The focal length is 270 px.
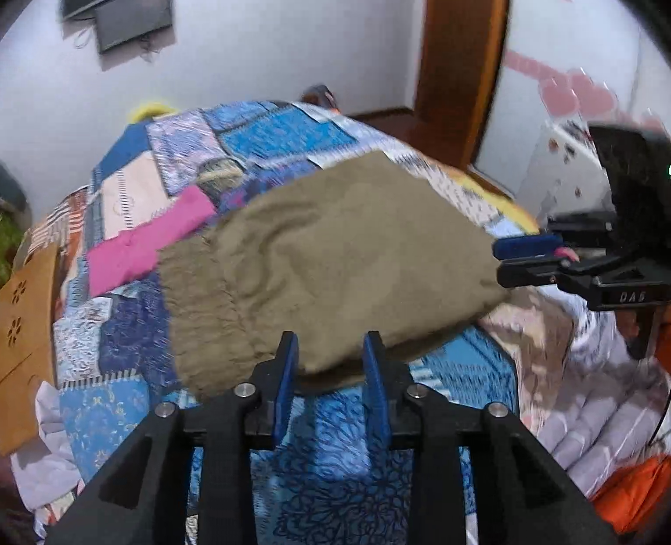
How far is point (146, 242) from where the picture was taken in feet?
1.249

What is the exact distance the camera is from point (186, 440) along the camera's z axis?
2.37 inches

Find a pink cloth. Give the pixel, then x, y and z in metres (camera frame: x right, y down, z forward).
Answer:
(149, 248), at (-0.300, -0.039, 0.362)

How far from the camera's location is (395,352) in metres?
0.175

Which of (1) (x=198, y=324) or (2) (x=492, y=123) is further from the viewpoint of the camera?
(2) (x=492, y=123)

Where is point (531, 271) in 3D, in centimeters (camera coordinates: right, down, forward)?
(12.6, -0.1, 14.0)

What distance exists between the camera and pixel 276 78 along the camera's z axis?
133.0 cm

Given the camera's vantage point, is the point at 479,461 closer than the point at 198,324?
Yes

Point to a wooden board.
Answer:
[22, 331]

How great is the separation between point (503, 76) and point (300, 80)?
1.233 meters

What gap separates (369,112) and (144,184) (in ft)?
6.631

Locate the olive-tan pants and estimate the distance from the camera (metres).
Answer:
(330, 261), 0.224 metres

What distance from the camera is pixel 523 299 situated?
0.217 meters

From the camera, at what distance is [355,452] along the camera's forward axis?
0.135 metres

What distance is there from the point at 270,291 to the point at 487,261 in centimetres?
21.1

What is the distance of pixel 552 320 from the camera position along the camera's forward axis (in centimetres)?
20.0

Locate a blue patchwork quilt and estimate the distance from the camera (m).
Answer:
(286,134), 0.540 m

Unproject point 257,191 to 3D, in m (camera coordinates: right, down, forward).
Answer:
(-0.111, -0.116, 0.362)

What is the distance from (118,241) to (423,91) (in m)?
2.451

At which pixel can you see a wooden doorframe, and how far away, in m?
(461, 68), 1.466 m

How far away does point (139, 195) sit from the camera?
1.513 feet
